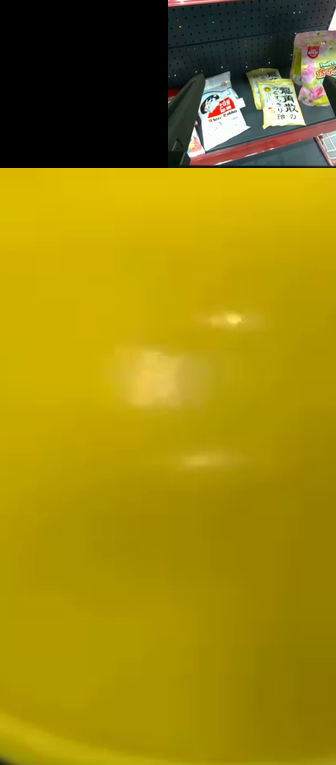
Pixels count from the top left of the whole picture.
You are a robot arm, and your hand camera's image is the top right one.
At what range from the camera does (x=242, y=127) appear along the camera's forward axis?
1.501ft

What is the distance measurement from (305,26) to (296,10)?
0.08m

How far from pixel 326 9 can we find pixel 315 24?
0.06 meters

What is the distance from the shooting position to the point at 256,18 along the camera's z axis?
506 millimetres

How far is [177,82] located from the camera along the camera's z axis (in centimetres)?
57.7

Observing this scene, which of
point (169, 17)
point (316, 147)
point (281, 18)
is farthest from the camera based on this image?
point (316, 147)

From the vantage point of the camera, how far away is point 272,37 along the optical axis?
0.56 metres

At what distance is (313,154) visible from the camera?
79.4 centimetres

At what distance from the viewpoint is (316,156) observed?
0.79 m

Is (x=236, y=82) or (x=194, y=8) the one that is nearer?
(x=194, y=8)

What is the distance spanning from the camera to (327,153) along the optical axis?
2.607ft

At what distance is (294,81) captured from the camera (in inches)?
22.84

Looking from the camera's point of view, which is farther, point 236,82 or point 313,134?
point 236,82

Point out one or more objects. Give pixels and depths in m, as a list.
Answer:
- white bag (221, 112): 0.468 m

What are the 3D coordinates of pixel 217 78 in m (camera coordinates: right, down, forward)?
(-0.118, -0.018, 0.537)

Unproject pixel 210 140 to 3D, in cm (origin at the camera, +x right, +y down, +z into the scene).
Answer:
(-11.7, 16.0, 43.4)

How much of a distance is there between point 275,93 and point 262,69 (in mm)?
143

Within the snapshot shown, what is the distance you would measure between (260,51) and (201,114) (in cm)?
31.1
